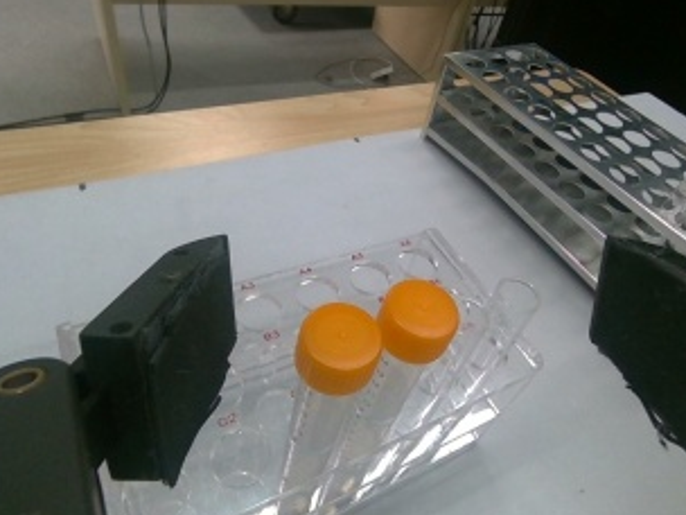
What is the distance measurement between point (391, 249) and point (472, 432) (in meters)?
0.10

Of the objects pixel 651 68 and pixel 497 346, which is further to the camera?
pixel 651 68

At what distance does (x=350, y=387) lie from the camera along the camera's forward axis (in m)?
0.12

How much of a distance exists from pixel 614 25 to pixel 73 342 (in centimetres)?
134.3

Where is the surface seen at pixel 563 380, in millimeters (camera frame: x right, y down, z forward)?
(122, 68, 266)

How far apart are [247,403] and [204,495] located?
0.097ft

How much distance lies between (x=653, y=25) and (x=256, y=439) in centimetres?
127.7

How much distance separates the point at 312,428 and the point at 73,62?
1994 mm

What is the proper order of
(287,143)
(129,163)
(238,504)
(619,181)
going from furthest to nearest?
(287,143) > (129,163) > (619,181) > (238,504)

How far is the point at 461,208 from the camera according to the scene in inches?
14.00

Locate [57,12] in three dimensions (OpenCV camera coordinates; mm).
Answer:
(-1135, -976, 1986)

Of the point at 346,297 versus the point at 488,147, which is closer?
the point at 346,297

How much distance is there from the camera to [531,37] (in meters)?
1.35

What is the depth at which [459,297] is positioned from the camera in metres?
0.20

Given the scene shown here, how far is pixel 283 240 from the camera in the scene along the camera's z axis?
1.008 ft

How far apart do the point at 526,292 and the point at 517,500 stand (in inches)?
4.51

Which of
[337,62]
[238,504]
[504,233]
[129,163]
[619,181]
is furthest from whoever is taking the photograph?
[337,62]

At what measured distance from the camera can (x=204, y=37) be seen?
2.02m

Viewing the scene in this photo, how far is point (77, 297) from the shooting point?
10.13 inches

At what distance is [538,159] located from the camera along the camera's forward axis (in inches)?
12.99

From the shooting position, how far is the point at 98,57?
1.79 metres

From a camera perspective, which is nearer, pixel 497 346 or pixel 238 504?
pixel 238 504

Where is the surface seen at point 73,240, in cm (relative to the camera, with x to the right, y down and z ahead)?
(-15.2, -1.0, 28.2)
